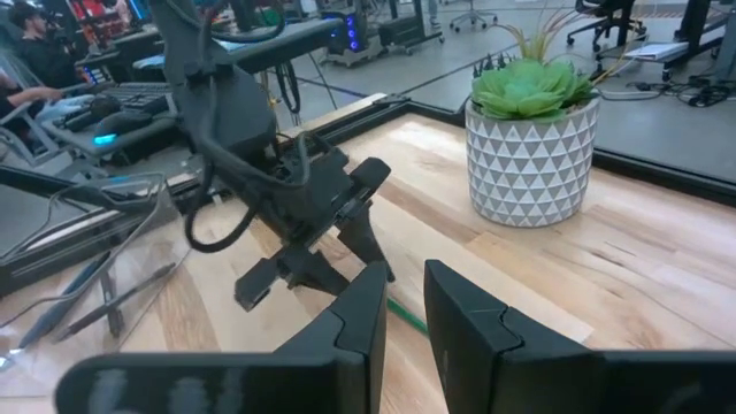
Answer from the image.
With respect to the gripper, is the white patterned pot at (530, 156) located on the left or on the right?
right
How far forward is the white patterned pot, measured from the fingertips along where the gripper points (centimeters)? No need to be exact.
26
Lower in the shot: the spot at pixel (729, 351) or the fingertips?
the spot at pixel (729, 351)
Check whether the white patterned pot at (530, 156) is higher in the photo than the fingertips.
yes
